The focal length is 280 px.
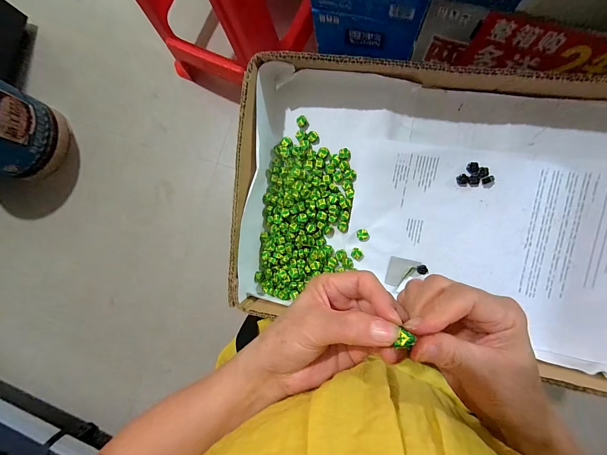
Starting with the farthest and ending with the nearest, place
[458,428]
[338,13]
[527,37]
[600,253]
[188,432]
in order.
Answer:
1. [338,13]
2. [527,37]
3. [600,253]
4. [188,432]
5. [458,428]

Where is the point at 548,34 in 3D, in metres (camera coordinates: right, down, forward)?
(0.280, -0.220, 0.323)

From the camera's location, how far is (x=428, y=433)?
173mm

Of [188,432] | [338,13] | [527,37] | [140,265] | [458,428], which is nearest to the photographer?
[458,428]

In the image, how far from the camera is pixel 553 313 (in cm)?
31.1

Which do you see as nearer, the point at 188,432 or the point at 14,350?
the point at 188,432

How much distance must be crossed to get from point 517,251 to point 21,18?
1409mm

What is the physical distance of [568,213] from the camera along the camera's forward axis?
11.89 inches

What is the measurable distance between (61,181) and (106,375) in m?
0.596

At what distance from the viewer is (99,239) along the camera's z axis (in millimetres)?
830

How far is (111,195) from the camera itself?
0.826m

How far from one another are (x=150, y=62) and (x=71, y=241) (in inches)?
23.54

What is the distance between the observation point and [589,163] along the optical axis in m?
0.295

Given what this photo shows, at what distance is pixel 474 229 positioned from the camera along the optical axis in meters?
0.322

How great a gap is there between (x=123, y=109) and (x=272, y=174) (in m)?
0.776

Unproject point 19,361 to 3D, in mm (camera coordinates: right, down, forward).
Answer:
(-839, 395, 835)

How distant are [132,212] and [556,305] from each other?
93.5cm

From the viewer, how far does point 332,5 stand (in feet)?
1.665

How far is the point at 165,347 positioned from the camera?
80.5 centimetres

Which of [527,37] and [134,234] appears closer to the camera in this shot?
[527,37]

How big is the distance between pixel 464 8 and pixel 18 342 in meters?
1.328

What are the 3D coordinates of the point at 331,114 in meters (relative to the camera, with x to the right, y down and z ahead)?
(0.033, -0.135, 0.337)

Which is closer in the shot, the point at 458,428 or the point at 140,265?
the point at 458,428
